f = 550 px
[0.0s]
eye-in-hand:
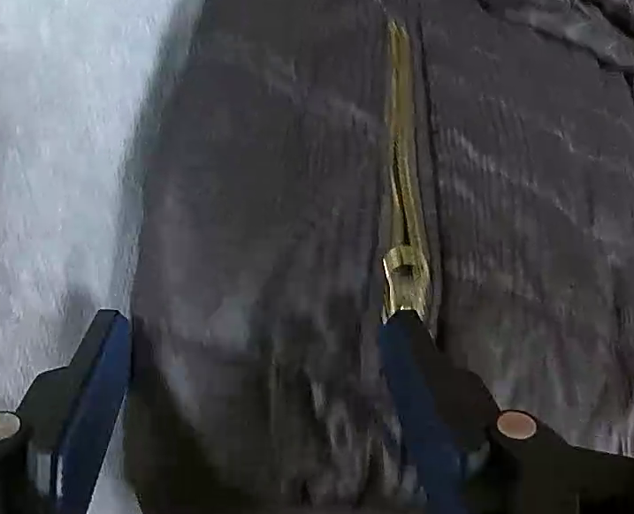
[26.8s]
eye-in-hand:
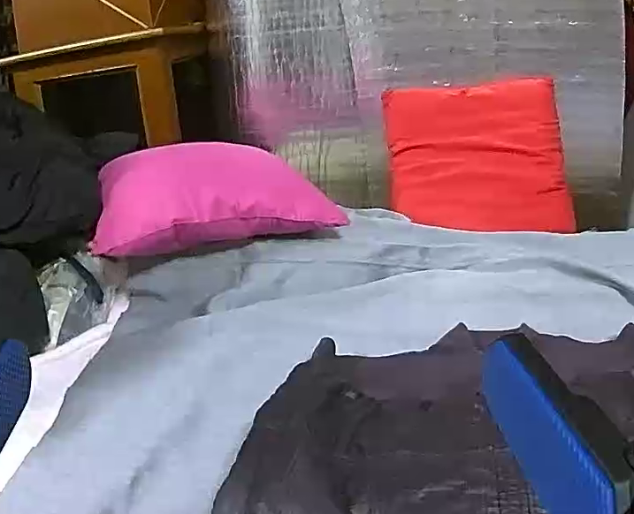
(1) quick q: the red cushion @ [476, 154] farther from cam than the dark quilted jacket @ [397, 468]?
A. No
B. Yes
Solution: B. Yes
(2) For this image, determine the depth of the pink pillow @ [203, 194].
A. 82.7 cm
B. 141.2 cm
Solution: A. 82.7 cm
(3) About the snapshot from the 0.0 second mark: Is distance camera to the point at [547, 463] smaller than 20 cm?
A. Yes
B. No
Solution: A. Yes
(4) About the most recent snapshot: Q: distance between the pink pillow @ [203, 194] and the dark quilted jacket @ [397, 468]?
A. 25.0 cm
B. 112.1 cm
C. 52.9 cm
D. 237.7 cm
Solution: C. 52.9 cm
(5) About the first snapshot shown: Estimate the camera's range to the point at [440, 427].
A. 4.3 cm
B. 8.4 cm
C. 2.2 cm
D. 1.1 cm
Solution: B. 8.4 cm
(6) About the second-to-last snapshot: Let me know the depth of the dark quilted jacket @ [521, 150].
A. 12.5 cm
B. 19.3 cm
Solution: B. 19.3 cm
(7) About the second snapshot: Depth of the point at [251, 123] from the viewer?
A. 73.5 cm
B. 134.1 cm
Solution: B. 134.1 cm
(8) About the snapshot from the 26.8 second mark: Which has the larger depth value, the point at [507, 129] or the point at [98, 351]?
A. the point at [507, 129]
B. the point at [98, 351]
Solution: A. the point at [507, 129]
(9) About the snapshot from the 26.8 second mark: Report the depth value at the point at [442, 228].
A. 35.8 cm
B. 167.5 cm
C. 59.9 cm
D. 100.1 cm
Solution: D. 100.1 cm
